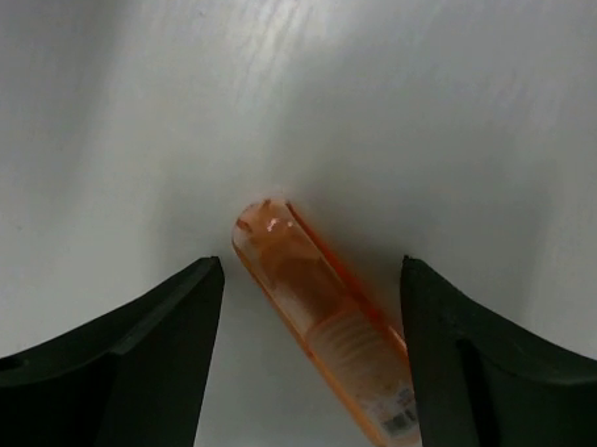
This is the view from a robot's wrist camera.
[request] How far from the point at 480,308 is the point at 280,284 (cm)?
[reply] 6.0
[request] How far from the point at 317,51 is the point at 459,260 (cm)?
[reply] 7.1
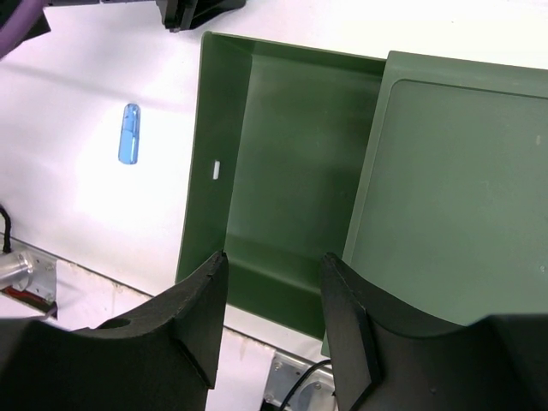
[request] How far from the point at 304,318 is the point at 325,286 (cm)?
[reply] 12.4
[request] How far from the point at 489,210 is the point at 499,244 (cm)?
[reply] 2.0
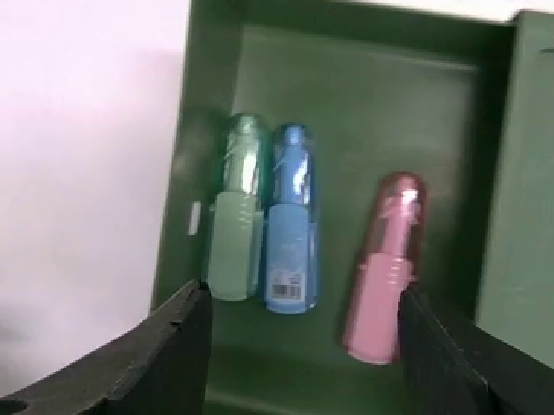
[request] How far from the point at 31,55 is the point at 447,380 (cm)?
[reply] 42.8
[request] How far from the point at 167,226 is the point at 429,286 (cm)?
[reply] 12.1
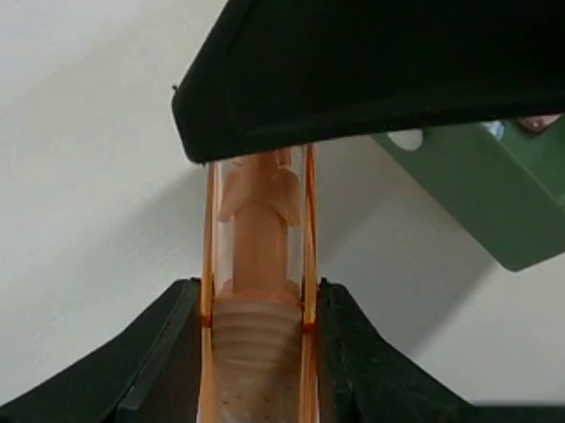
[request] How far from the point at 143,30 is the point at 434,93 (cm)?
[reply] 45.1
[request] How far from the point at 320,0 is the point at 39,41 (cm)?
[reply] 43.9
